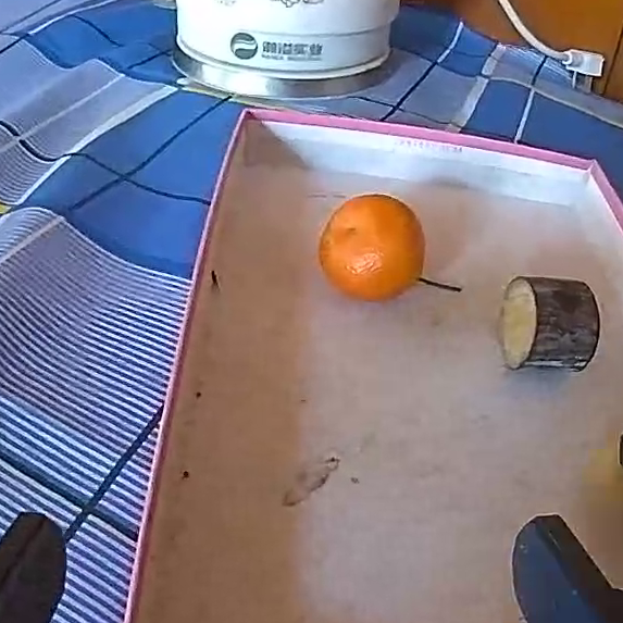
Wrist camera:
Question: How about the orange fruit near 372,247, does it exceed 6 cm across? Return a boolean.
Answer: false

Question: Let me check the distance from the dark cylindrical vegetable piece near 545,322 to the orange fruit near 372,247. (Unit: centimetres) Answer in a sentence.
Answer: The estimated distance from the orange fruit near 372,247 to the dark cylindrical vegetable piece near 545,322 is 6.9 cm.

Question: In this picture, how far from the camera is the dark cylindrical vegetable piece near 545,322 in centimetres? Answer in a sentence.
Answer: The distance from the camera to the dark cylindrical vegetable piece near 545,322 is 22.3 cm.

